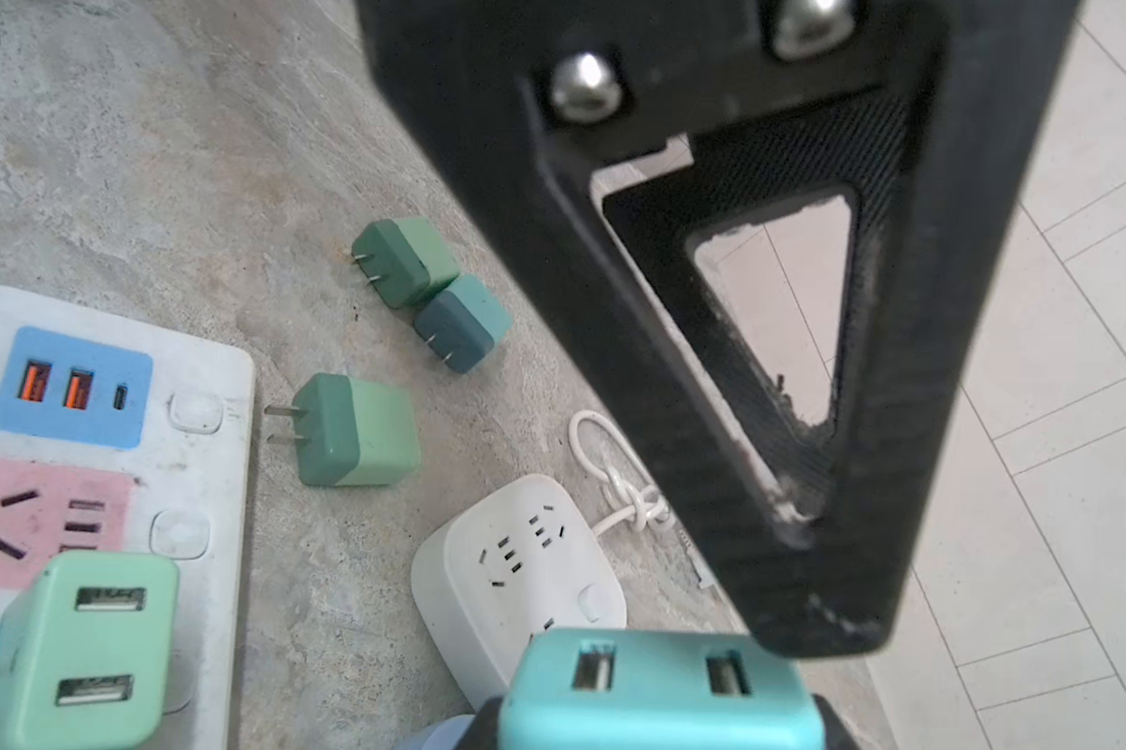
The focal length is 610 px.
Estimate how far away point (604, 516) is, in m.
0.378
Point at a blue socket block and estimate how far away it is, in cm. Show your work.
Location: (72, 388)
Edge pixels: (64, 438), (82, 340)
Size in the image = √((82 − 64)² + (438 − 340)²) = 100 px
Physical size ≈ 3.1 cm
Distance from the camera = focal length × physical size / size in the image = 610 × 3.1 / 100 = 18.9 cm
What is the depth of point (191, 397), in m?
0.215
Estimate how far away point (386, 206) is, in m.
0.382
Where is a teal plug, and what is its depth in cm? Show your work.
Location: (404, 257)
Edge pixels: (370, 282), (438, 234)
Size in the image = √((438 − 370)² + (282 − 234)²) = 83 px
Physical size ≈ 4.7 cm
Distance from the camera = focal length × physical size / size in the image = 610 × 4.7 / 83 = 34.5 cm
